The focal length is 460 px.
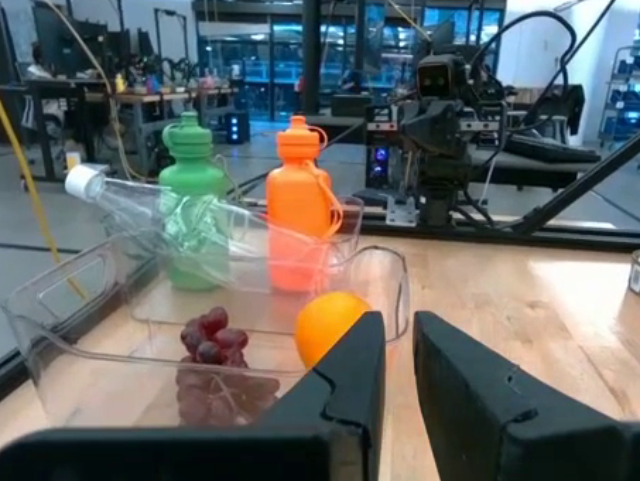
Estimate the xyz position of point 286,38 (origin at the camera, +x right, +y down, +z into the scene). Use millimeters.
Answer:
(-376, -2281, 5235)

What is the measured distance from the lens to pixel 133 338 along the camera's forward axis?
0.455 m

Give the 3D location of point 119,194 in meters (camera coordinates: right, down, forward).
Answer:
(-0.203, -0.047, 0.480)

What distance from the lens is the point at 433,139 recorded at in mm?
541

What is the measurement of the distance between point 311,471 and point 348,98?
1.229 meters

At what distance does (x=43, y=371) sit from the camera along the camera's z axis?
29.1 centimetres

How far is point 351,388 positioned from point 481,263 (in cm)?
63.4

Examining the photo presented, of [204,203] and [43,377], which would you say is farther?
[204,203]

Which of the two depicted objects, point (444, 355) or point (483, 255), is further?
point (483, 255)

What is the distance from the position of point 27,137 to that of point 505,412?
5385 millimetres

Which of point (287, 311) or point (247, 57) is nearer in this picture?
point (287, 311)

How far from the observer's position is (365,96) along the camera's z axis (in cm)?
119.2

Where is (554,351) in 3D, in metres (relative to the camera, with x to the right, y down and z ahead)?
(0.235, 0.111, 0.439)

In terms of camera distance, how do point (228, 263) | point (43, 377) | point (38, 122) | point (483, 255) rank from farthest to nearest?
point (38, 122)
point (483, 255)
point (228, 263)
point (43, 377)

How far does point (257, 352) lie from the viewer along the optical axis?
437 mm

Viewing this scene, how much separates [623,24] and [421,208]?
17.549ft

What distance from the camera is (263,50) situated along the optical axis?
5.274 m

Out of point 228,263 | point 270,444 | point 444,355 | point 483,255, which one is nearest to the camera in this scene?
point 270,444

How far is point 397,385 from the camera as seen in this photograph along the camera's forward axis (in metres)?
0.390

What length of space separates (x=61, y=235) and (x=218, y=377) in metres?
3.398

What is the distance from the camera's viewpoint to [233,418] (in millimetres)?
292

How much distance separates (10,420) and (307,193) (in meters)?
0.325

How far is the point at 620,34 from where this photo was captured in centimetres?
460.5
